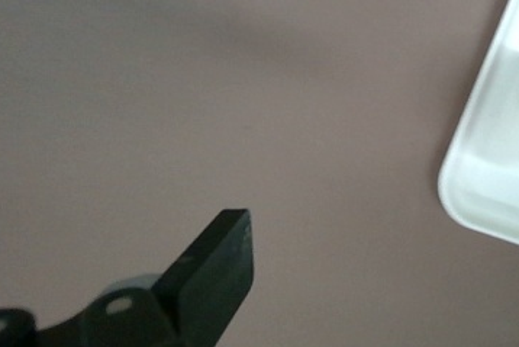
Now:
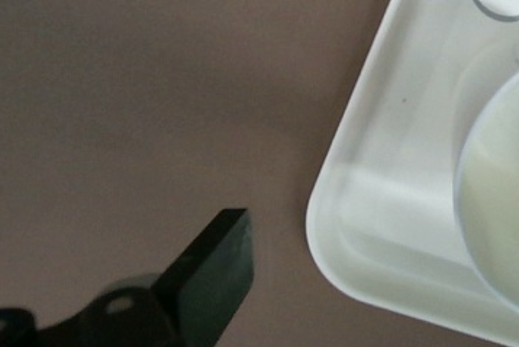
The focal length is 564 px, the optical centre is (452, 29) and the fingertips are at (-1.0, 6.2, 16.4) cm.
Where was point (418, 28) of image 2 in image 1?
[499, 74]
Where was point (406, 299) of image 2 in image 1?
[497, 229]
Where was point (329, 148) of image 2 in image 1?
[450, 144]
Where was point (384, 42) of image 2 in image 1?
[481, 84]
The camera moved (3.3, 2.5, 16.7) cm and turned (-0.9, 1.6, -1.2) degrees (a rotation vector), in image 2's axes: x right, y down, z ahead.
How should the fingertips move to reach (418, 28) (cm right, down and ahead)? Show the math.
Same point in image 1: (499, 74)
Lens distortion: small
Corrected for the turn = (499, 74) rotated by (0.9, -1.6, 1.2) degrees = (482, 66)
Shift in x = 482 - 418 = 64 px
Pixels from centre = 482 - 452 = 30 px
Depth = (focal length * move right - pixels from centre * move ahead) / shift = (564 * 3.3 - 30 * 16.7) / 64 = (1861.2 - 501) / 64 = 1360.2 / 64 = 21.3 cm
Right of the camera = (x - centre x) * depth / focal length = (418 - 452) * 21.3 / 564 = -1.3 cm
Down from the camera = (y - centre y) * depth / focal length = (28 - 29) * 21.3 / 564 = 0.0 cm
Offset = (right, down, depth) - fingertips = (-1.3, 0.0, 21.3) - (-1.0, 6.2, 16.4) = (-0.3, -6.2, 4.9) cm
Would closing now pinch that exact spot? no
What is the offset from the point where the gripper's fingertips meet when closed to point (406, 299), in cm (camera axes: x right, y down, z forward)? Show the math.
Same point in image 1: (497, 229)
Lens distortion: small
Corrected for the turn = (497, 229) rotated by (0.9, -1.6, 1.2) degrees = (477, 219)
Shift in y = 219 - 299 = -80 px
Pixels from centre = 219 - 29 = 190 px
Depth = (focal length * move down - pixels from centre * move ahead) / shift = (564 * 2.5 - 190 * 16.7) / (-80) = (1410 - 3173) / (-80) = -1763 / (-80) = 22.0 cm
Right of the camera = (x - centre x) * depth / focal length = (406 - 452) * 22.0 / 564 = -1.8 cm
Down from the camera = (y - centre y) * depth / focal length = (299 - 29) * 22.0 / 564 = 10.5 cm
Offset = (right, down, depth) - fingertips = (-1.8, 10.5, 22.0) - (-1.0, 6.2, 16.4) = (-0.8, 4.3, 5.6) cm
Would closing now pinch that exact spot? no
